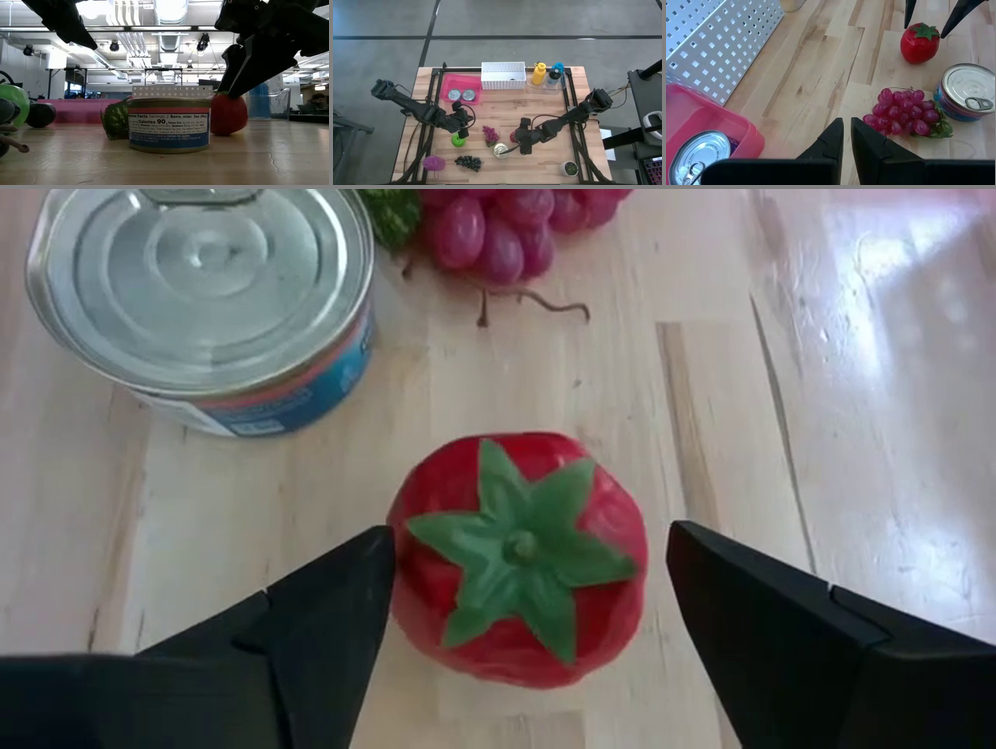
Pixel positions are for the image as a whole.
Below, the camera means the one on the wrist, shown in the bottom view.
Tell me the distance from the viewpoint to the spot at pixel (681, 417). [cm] about 18.7 cm
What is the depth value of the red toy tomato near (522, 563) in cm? about 10.4 cm
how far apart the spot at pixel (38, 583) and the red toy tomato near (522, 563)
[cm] about 14.5 cm
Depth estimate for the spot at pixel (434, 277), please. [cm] about 19.0 cm
